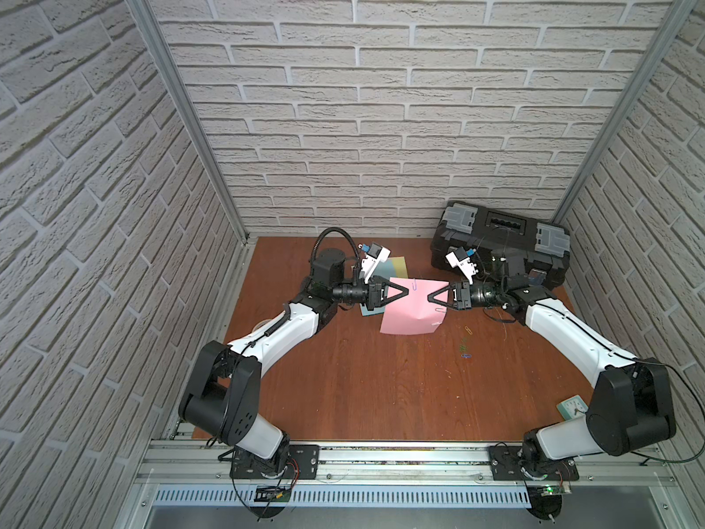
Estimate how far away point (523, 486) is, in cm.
72.9
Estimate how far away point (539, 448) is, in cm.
65.4
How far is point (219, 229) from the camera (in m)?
1.103
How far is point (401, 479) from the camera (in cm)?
74.2
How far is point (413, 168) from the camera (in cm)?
105.2
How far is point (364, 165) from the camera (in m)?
1.042
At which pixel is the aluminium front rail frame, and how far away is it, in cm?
(457, 464), 76.8 cm
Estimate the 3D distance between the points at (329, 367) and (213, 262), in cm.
53.4
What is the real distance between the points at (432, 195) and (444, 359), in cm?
56.4
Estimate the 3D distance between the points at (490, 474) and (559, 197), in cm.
91.5
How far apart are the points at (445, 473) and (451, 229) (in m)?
0.663
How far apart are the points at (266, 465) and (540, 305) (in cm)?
65.1
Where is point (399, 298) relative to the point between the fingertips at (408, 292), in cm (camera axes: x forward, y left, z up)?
0.0, 2.1, -1.3
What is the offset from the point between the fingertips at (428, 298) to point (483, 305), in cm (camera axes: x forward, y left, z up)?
-5.4, -11.6, -1.0
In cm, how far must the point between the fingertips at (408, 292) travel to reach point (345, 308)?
15.3
